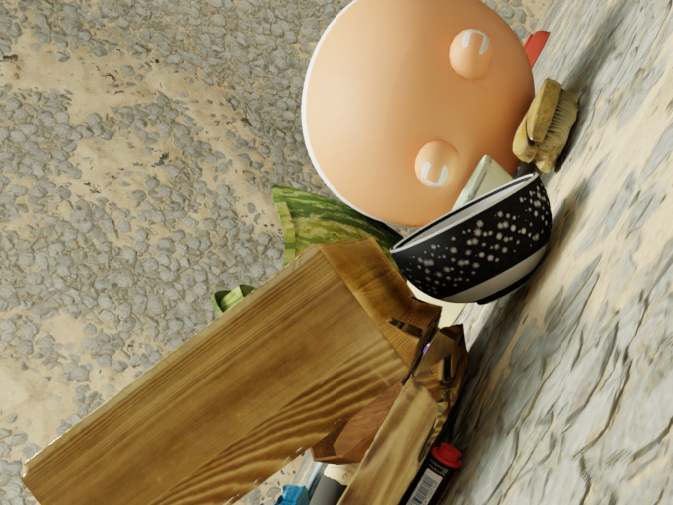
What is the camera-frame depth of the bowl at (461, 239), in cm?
66.7
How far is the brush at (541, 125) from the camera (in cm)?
87.5
